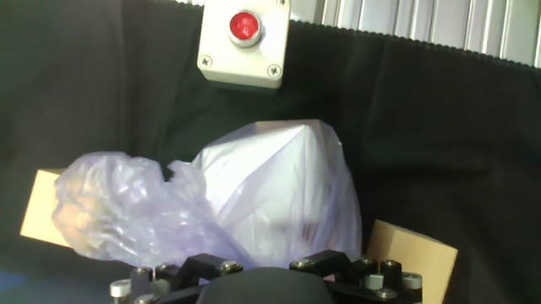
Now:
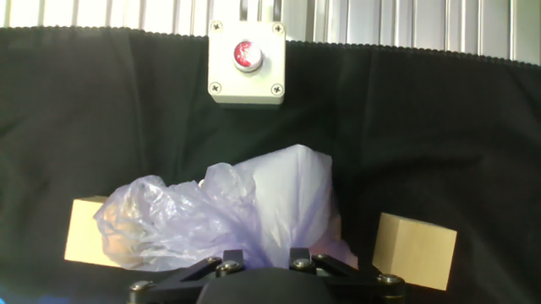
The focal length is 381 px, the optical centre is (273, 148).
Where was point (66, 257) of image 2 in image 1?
[22, 233]
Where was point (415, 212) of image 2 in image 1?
[413, 222]
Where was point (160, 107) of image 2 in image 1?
[145, 79]
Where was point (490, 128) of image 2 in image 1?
[505, 140]
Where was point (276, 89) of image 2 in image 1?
[273, 71]
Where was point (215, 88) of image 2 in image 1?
[205, 61]
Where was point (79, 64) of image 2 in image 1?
[61, 22]
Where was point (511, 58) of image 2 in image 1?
[536, 65]
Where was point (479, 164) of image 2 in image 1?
[489, 177]
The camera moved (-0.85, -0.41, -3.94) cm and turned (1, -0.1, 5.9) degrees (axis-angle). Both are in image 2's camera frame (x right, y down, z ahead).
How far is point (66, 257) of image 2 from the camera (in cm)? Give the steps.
Match in image 1: (22, 233)
Lens distortion: small
With the camera's turn undone = (22, 233) rotated by (-1, 0.1, -5.9) degrees = (32, 265)
Shift in x = 32 − 66 = -34 px
Pixels from centre = 32 − 273 = -241 px
Depth = (focal length × move right − pixels from centre × move ahead) / shift = (381 × (-0.85) − (-241) × (-3.94)) / (-34) = (-323.85 − 949.54) / (-34) = -1273.39 / (-34) = 37.5 cm
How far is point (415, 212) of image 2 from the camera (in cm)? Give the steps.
Match in image 1: (413, 222)
Lens distortion: small
With the camera's turn undone = (413, 222) rotated by (-1, 0.1, -5.9) degrees = (421, 214)
Shift in x = 421 − 415 = 6 px, too small to triangulate
Estimated depth ≈ 43.0 cm
